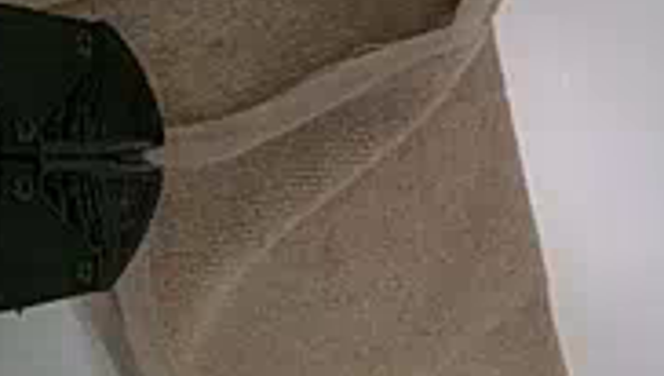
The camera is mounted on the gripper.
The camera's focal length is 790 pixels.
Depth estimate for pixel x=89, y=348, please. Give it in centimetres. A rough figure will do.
I'd say 26 centimetres.

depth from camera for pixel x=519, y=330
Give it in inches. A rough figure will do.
Looks like 14 inches.

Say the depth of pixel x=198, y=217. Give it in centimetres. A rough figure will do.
I'd estimate 25 centimetres.

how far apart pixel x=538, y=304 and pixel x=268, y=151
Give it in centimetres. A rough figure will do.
About 16 centimetres, straight-line.

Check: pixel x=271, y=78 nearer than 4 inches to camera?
no

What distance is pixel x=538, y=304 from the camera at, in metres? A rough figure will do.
The depth is 0.35 metres.

